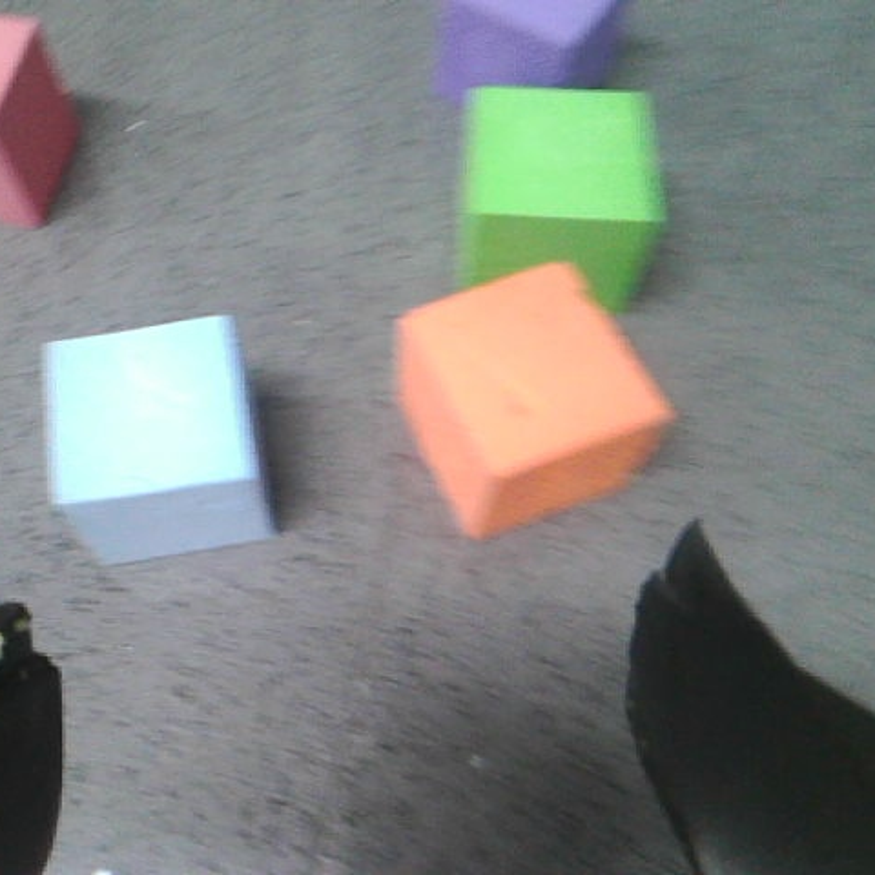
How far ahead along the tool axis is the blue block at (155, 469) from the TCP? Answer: 0.151 meters
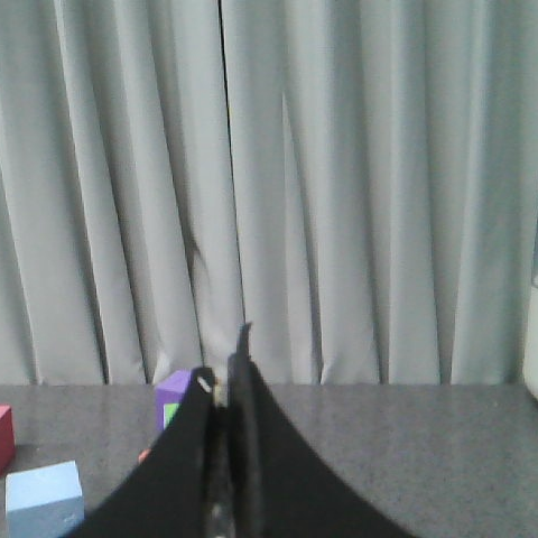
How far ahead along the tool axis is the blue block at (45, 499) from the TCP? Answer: 0.260 meters
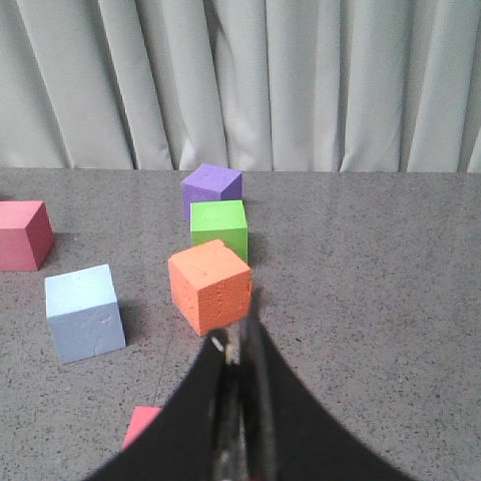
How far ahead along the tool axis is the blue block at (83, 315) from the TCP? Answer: 0.284 meters
